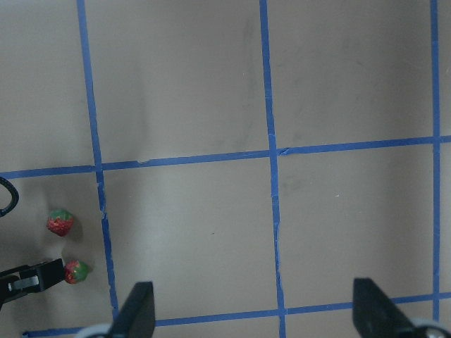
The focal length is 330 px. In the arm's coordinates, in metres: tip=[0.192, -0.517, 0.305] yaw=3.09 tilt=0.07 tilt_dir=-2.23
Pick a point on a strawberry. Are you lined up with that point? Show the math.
Strawberry: at (60, 222)
Where the gripper would land: (228, 201)
Error right in the picture ≈ -0.223 m
Error up in the picture ≈ -0.017 m
Picture right, in the arm's axes = (cos(yaw), sin(yaw)) = (cos(3.09), sin(3.09)) = (-0.999, 0.052)
Picture up, in the arm's axes = (-sin(yaw), cos(yaw)) = (-0.052, -0.999)
Move = error right × picture right + error up × picture up = -0.223 × (-0.999, 0.052) + (-0.017) × (-0.052, -0.999) = (0.224, 0.005) m
Target = tip + move = (0.192, -0.517) + (0.224, 0.005) = (0.416, -0.512) m
Length of the move = √(0.224² + 0.005²) = 0.224 m
Lined up (within 0.02 m)? 0.224 ≥ 0.02, so no
